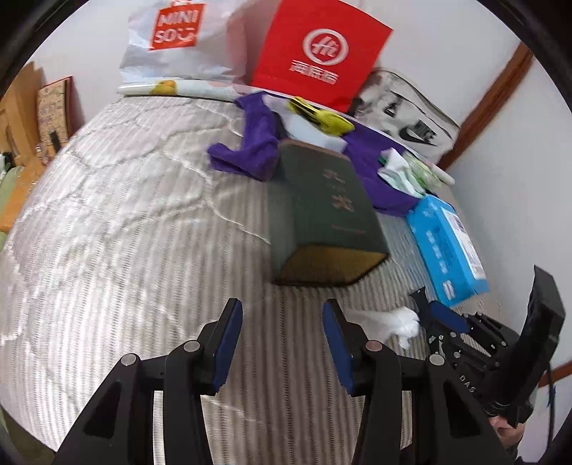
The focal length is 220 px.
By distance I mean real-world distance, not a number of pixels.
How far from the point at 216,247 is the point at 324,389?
0.470 feet

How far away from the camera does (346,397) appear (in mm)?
142

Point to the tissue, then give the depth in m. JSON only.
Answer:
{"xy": [397, 322], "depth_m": 0.177}

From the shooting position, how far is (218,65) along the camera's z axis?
27.7 cm

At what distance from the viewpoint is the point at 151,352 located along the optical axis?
11.7 centimetres

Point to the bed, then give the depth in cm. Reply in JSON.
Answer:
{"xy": [125, 215], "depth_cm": 16.0}

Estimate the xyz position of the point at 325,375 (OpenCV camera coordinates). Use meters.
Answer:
(0.033, 0.097, 0.148)

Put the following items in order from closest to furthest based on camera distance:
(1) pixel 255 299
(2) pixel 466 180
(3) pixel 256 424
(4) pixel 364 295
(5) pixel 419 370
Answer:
1. (5) pixel 419 370
2. (3) pixel 256 424
3. (1) pixel 255 299
4. (4) pixel 364 295
5. (2) pixel 466 180

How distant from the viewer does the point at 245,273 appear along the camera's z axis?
0.173 metres

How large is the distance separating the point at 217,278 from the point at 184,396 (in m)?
0.115

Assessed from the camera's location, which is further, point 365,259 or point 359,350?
point 365,259

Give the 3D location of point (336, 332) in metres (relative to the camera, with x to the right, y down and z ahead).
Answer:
(0.024, 0.037, 0.091)

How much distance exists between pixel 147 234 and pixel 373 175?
327mm

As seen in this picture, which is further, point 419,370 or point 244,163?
point 244,163

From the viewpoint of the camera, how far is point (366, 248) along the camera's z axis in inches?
5.54

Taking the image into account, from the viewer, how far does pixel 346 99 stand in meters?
0.397

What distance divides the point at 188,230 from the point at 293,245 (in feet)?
0.320

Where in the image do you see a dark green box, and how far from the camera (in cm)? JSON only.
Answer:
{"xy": [322, 211], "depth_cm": 14.5}

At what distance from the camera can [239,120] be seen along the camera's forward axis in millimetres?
298

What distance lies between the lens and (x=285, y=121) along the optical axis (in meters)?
0.297
